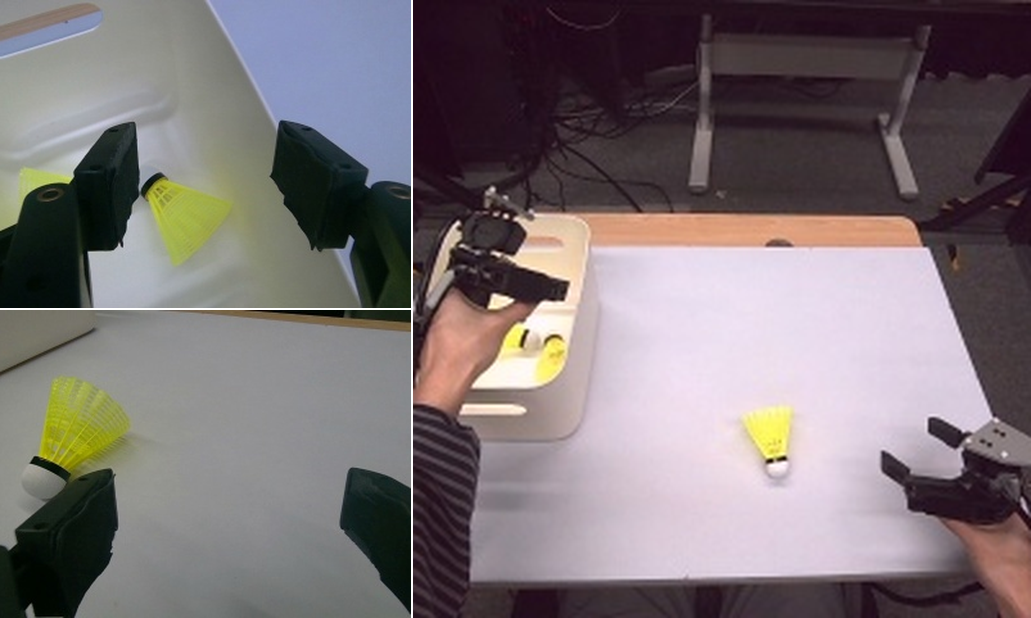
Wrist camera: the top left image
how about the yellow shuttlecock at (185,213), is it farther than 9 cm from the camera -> yes
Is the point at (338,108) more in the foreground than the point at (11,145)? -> no
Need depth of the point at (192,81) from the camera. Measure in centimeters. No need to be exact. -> about 29 cm
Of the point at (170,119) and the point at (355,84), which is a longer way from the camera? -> the point at (355,84)
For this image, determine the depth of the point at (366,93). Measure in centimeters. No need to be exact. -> about 32 cm
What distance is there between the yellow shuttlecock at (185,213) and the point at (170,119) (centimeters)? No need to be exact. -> about 10 cm
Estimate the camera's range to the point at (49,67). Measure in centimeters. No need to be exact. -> about 21 cm
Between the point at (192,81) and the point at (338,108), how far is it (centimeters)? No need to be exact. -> about 16 cm
